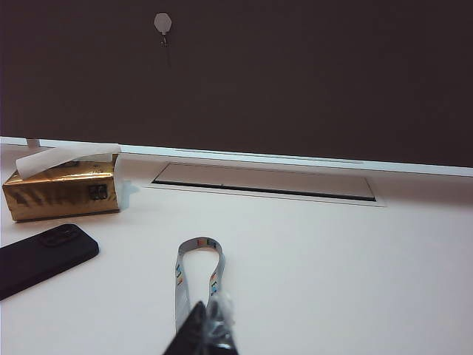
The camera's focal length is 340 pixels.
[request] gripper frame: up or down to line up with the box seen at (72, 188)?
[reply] down
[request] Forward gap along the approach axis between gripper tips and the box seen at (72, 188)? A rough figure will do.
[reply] around 30 centimeters
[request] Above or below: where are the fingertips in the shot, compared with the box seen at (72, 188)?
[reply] below
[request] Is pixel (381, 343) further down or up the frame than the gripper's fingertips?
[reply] down
